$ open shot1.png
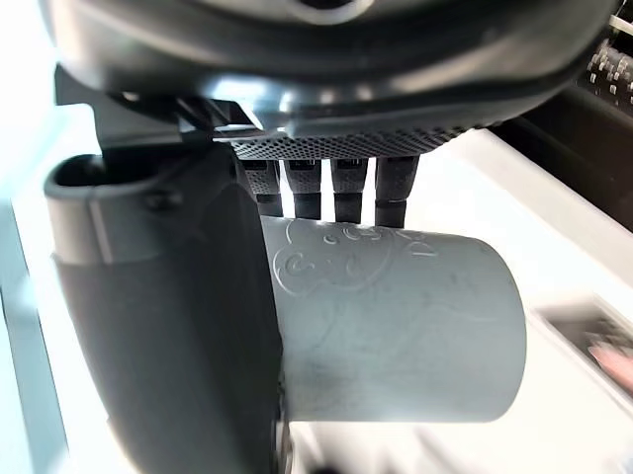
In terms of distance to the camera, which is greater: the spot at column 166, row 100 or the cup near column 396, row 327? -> It's the cup near column 396, row 327.
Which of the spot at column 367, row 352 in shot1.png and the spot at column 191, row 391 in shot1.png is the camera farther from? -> The more distant is the spot at column 367, row 352 in shot1.png.
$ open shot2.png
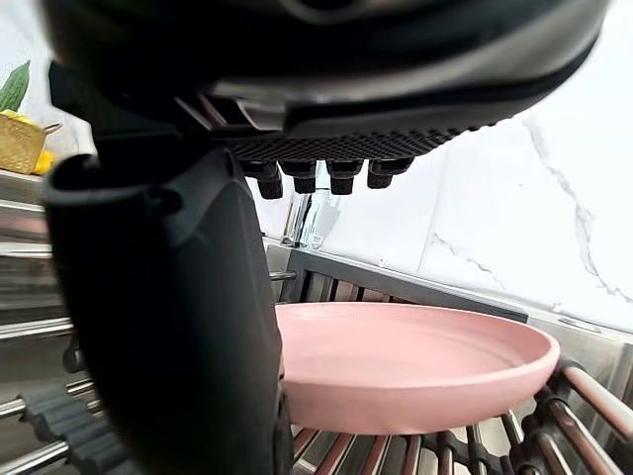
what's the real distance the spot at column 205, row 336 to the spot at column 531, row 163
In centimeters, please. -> Just about 46.7 cm.
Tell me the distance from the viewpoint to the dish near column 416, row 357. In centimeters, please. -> The camera is 20.0 cm from the dish near column 416, row 357.
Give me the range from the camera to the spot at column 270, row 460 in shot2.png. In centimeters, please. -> Roughly 7.0 cm from the viewpoint.
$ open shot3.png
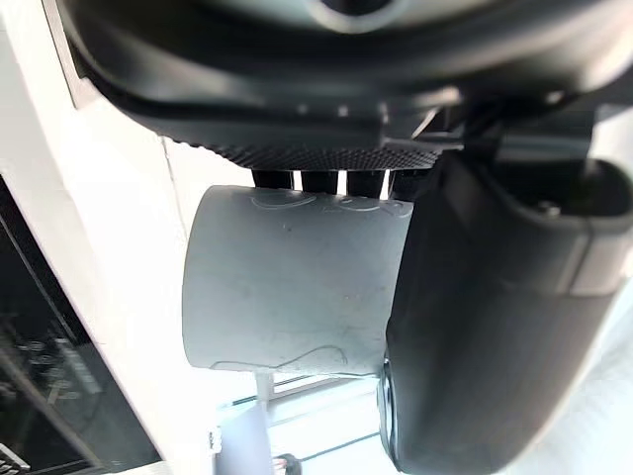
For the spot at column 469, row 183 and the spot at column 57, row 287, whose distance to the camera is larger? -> The spot at column 57, row 287, by depth.
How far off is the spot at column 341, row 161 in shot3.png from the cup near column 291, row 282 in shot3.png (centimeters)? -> Estimated: 3.6 cm.
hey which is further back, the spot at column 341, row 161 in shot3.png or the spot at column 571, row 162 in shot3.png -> The spot at column 341, row 161 in shot3.png is further away.
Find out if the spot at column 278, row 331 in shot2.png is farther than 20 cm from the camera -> No.
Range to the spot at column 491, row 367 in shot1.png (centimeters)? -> Maybe 9.5 cm.
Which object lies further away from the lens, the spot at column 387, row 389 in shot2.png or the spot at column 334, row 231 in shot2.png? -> The spot at column 334, row 231 in shot2.png is the more distant one.
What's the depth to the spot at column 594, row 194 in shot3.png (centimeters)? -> 4.1 cm from the camera.
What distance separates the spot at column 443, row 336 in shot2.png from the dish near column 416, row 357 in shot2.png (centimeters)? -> Roughly 3.5 cm in a straight line.
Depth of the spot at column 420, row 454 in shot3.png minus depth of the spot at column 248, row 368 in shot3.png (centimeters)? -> I'd say -2.6 cm.
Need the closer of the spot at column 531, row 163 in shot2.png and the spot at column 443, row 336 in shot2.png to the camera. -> The spot at column 443, row 336 in shot2.png is nearer.
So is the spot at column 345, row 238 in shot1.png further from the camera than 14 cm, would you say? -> No.
